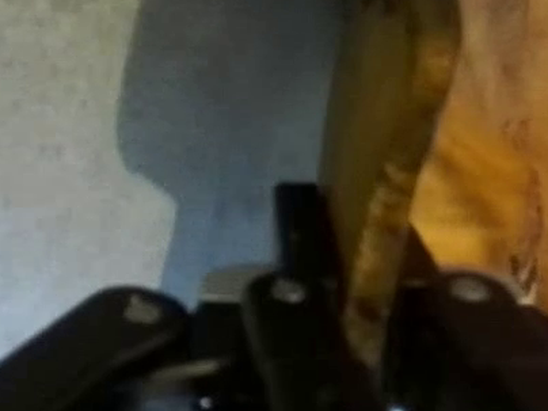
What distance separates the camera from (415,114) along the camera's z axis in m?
0.123

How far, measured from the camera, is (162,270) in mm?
178

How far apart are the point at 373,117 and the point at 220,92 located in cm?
5.9

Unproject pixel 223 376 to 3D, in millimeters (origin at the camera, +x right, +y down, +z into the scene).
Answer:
(-6, 21, 122)

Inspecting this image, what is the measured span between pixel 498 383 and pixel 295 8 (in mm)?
114

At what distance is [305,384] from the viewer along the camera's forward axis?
0.103 meters

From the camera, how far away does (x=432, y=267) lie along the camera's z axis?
14.0 cm

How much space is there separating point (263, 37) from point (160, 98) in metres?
0.034

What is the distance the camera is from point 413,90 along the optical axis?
0.122 metres

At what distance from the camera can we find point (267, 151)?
20.4cm

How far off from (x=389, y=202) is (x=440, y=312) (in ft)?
0.049

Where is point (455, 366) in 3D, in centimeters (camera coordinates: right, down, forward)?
(2.0, 1.8, 11.9)

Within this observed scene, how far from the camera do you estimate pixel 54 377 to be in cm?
10.7

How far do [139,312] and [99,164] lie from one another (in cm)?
4.5

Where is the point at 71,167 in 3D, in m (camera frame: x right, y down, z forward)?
(-0.032, -0.006, 0.152)

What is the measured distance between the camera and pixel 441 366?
126 millimetres

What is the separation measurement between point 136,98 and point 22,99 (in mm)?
27

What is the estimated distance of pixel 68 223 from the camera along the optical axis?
154 mm
